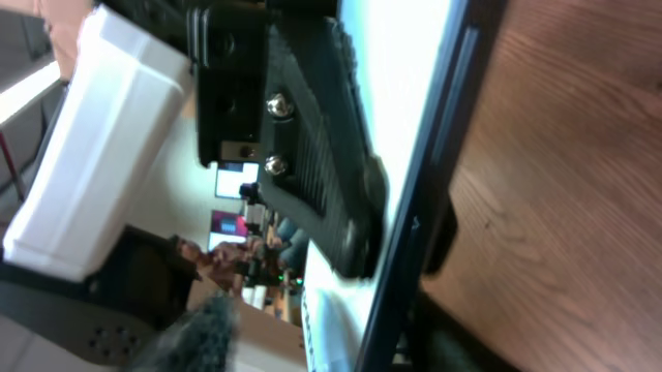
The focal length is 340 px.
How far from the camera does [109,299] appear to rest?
0.245m

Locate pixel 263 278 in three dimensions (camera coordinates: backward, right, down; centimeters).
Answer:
(-184.1, -35.7, 51.6)

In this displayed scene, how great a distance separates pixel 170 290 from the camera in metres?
0.282

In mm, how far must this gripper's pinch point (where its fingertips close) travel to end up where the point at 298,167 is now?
43

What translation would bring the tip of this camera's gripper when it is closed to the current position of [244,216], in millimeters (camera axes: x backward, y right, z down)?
(-2720, -701, 234)

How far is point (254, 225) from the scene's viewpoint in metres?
2.729

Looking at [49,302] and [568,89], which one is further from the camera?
[568,89]

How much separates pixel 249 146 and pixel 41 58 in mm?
4392

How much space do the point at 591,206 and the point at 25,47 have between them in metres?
4.346

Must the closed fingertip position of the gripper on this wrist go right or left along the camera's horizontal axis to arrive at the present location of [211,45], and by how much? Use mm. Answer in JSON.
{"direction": "left", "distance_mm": 41}

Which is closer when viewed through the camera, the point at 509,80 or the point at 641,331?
the point at 641,331

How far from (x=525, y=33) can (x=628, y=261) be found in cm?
26.4

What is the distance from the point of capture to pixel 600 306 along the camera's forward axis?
26.7cm

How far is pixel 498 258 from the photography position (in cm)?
37.9

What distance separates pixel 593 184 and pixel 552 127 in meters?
0.073

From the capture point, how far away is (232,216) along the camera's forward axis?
311.1 cm

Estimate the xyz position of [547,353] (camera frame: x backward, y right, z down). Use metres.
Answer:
(-0.305, 0.201, 0.155)

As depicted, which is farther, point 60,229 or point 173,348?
point 60,229

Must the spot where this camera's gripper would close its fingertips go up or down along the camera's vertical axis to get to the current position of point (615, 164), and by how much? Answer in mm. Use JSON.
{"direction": "up", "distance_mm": 51}

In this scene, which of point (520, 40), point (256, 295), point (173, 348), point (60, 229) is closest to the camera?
point (173, 348)

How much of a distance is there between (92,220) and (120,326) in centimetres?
8.6

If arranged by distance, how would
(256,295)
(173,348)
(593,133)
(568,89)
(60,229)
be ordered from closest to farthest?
(173,348) → (60,229) → (593,133) → (568,89) → (256,295)

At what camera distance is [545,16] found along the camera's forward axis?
357 millimetres

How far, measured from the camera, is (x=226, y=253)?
2.116m

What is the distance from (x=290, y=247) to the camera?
6.324 feet

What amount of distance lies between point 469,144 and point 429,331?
0.425m

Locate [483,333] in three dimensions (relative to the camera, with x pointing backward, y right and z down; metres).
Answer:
(-0.383, 0.178, 0.171)
